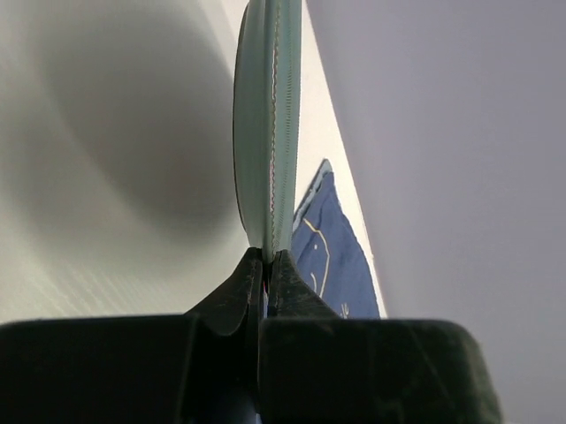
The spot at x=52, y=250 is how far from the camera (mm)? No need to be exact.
The camera is 162mm from the spot at x=52, y=250.
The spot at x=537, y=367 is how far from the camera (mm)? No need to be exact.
The camera is 776mm from the spot at x=537, y=367.
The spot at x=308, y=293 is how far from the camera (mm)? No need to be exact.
The camera is 95mm from the spot at x=308, y=293.
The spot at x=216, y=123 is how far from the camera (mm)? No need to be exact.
The camera is 285mm from the spot at x=216, y=123.
